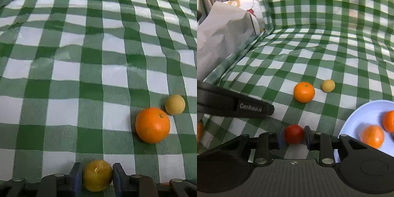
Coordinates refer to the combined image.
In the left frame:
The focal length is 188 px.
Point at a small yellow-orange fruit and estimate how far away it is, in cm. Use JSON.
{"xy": [98, 176], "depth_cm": 13.7}
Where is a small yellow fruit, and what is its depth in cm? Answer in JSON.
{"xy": [174, 104], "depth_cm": 21.3}
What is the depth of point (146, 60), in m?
0.247
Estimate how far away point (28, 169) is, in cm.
16.0
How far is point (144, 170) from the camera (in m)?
0.183
